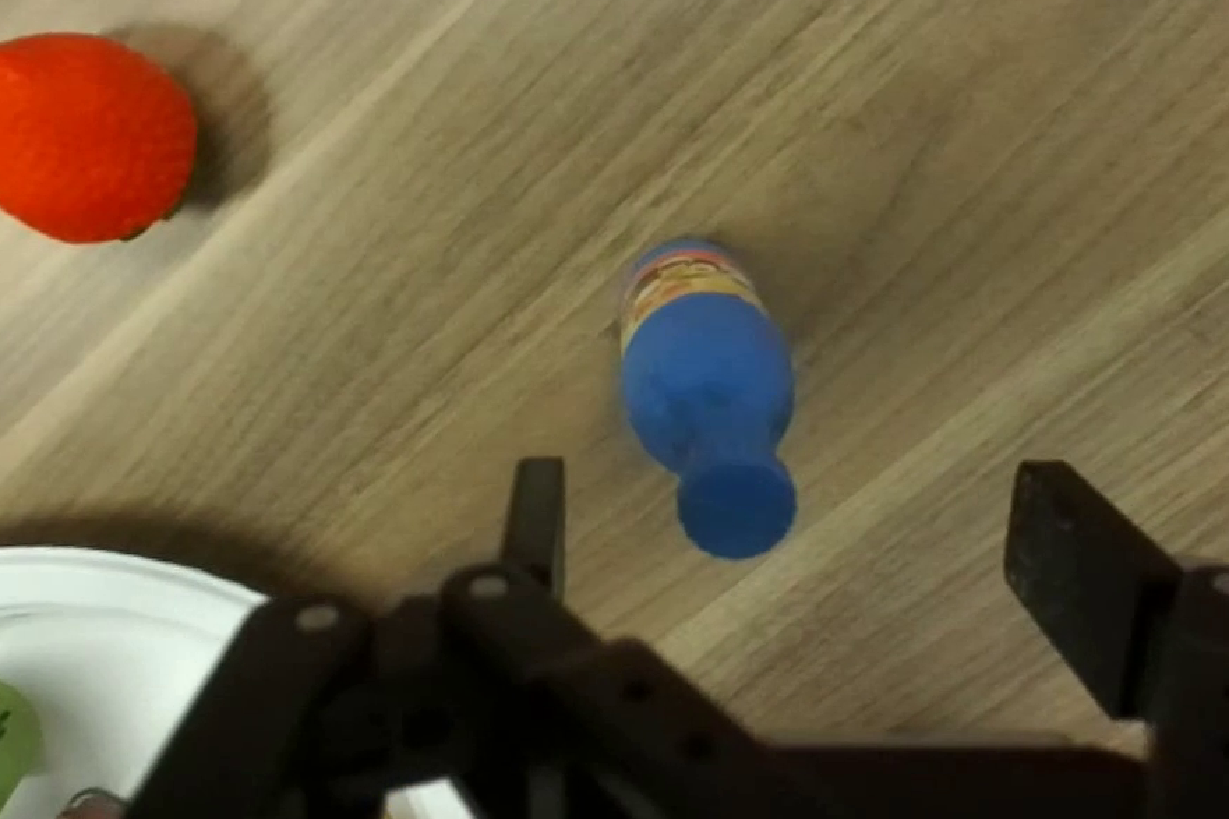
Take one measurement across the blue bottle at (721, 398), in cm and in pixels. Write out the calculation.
Real size: about 3.1 cm
Edges: (621, 401), (794, 397)
Apparent size = sqrt((794 - 621)^2 + (401 - 397)^2) = 173 px
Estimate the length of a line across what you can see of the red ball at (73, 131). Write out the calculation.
Real size: about 4.2 cm
Edges: (73, 34), (73, 243)
Apparent size = 243 - 34 = 209 px
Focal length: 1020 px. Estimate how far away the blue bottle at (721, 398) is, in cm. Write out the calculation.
Distance = focal length * real size / apparent size = 1020 * 3.1 / 173 = 18.3 cm
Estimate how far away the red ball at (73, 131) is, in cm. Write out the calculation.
Distance = focal length * real size / apparent size = 1020 * 4.2 / 209 = 20.5 cm
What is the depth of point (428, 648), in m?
0.12
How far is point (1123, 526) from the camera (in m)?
0.14
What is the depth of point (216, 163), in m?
0.24
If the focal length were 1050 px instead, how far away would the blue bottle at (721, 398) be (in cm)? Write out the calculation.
Distance = focal length * real size / apparent size = 1050 * 3.1 / 173 = 18.8 cm
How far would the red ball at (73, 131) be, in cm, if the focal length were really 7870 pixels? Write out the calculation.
Distance = focal length * real size / apparent size = 7870 * 4.2 / 209 = 158.2 cm
